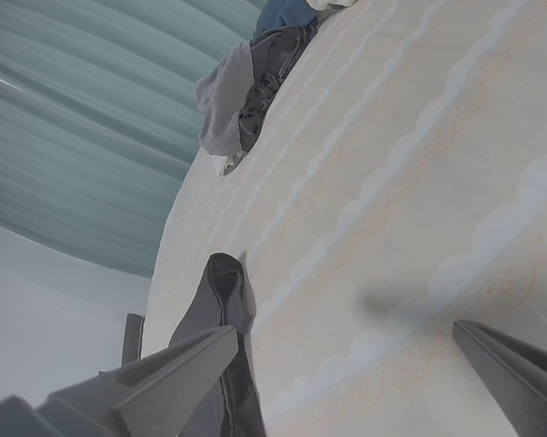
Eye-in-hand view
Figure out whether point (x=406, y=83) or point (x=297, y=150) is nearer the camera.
point (x=406, y=83)
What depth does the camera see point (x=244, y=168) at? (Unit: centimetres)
40.2cm
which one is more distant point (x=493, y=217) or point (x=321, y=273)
point (x=321, y=273)
